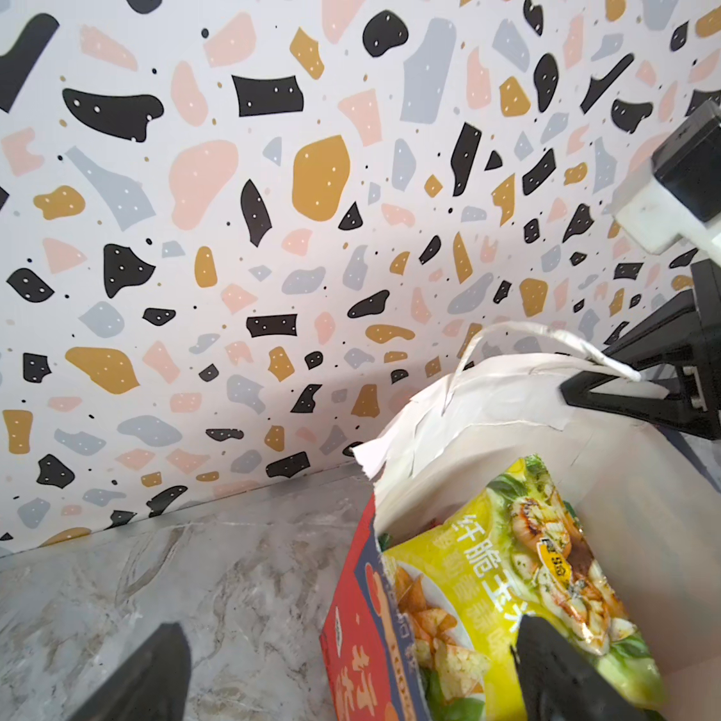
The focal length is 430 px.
The approach-axis offset between the TCP and the yellow packet at (514, 570) is 12.5 cm.
Measured sideways from the fingers, the position of the yellow packet at (514, 570) is 9.5 cm right.
